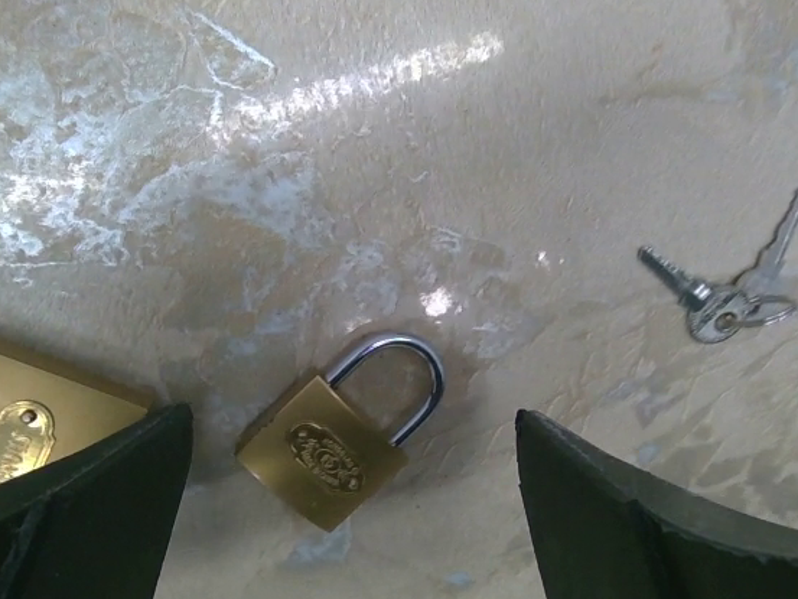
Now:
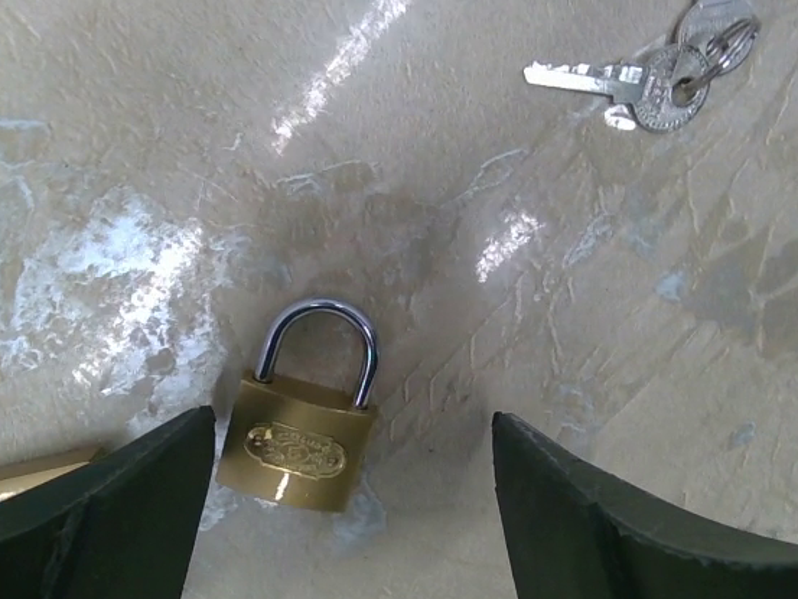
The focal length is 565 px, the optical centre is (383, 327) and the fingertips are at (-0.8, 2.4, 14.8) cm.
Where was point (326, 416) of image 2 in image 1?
[370, 441]
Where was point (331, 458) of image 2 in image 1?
[353, 480]
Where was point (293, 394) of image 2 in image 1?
[352, 409]
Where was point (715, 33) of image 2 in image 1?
[757, 294]
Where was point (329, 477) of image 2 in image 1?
[342, 496]
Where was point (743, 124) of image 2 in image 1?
[742, 363]
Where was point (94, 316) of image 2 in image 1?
[205, 250]
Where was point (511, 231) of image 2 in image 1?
[571, 358]
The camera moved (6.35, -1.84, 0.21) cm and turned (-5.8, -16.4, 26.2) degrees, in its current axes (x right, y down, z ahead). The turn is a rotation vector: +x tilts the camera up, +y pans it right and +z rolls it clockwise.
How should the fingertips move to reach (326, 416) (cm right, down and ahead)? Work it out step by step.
Same point in image 1: (370, 441)
Lens distortion: small
Corrected for the turn = (370, 441) rotated by (5.8, 16.4, -26.2) degrees = (570, 344)
Disparity in x = 570 - 326 = 244 px
Pixels from centre = 570 - 383 = 187 px
Depth = (focal length × move right - pixels from centre × move ahead) / disparity = (565 × 6.35 - 187 × 0.21) / 244 = (3587.75 - 39.27) / 244 = 3548.48 / 244 = 14.5 cm
Right of the camera = (x - centre x) × depth / focal length = (326 - 383) × 14.5 / 565 = -1.5 cm
Down from the camera = (y - centre y) × depth / focal length = (416 - 327) × 14.5 / 565 = 2.3 cm
From the fingertips = (right, down, depth) - fingertips = (-1.5, 2.3, 14.5) - (-0.8, 2.4, 14.8) = (-0.7, -0.1, -0.3) cm
Between the fingers? yes
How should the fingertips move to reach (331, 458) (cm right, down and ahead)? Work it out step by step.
Same point in image 1: (353, 480)
Lens distortion: small
Corrected for the turn = (353, 480) rotated by (5.8, 16.4, -26.2) degrees = (571, 387)
Disparity in x = 571 - 331 = 240 px
Pixels from centre = 571 - 383 = 188 px
Depth = (focal length × move right - pixels from centre × move ahead) / disparity = (565 × 6.35 - 188 × 0.21) / 240 = (3587.75 - 39.48) / 240 = 3548.27 / 240 = 14.8 cm
Right of the camera = (x - centre x) × depth / focal length = (331 - 383) × 14.8 / 565 = -1.4 cm
Down from the camera = (y - centre y) × depth / focal length = (458 - 327) × 14.8 / 565 = 3.4 cm
From the fingertips = (right, down, depth) - fingertips = (-1.4, 3.4, 14.8) - (-0.8, 2.4, 14.8) = (-0.6, 1.0, 0.0) cm
Between the fingers? yes
